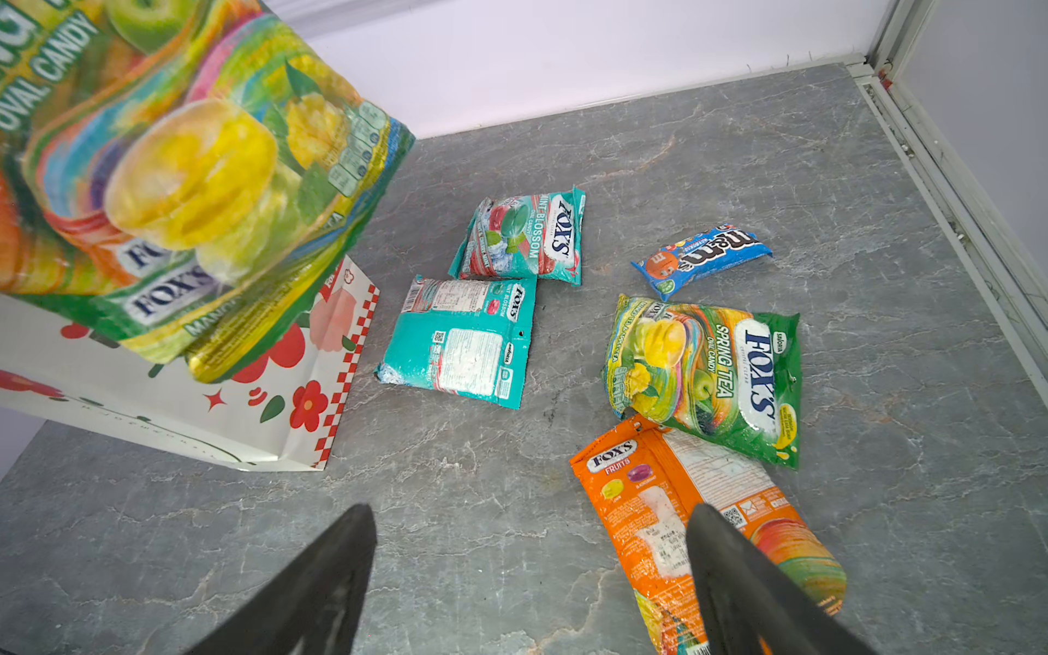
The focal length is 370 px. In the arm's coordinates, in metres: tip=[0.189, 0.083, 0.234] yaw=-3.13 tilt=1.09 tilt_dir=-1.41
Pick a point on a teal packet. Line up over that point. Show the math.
Teal packet: at (459, 351)
Where the gripper would land: (606, 562)
Error right in the image ≈ -0.124 m
Error up in the image ≈ 0.170 m
Image right, in the arm's axes = (cos(yaw), sin(yaw)) = (cos(-3.13), sin(-3.13)) = (-1.000, -0.012)
Image up, in the arm's axes = (-sin(yaw), cos(yaw)) = (0.012, -1.000)
Move = error right · image right + error up · image up = -0.124 · (-1.000, -0.012) + 0.170 · (0.012, -1.000) = (0.126, -0.169) m
New position = tip + move = (0.189, 0.083) + (0.126, -0.169) = (0.315, -0.086) m
Distance to move = √(0.126² + (-0.169)²) = 0.211 m
Lined up already (within 0.02 m)? 0.211 ≥ 0.02, so no
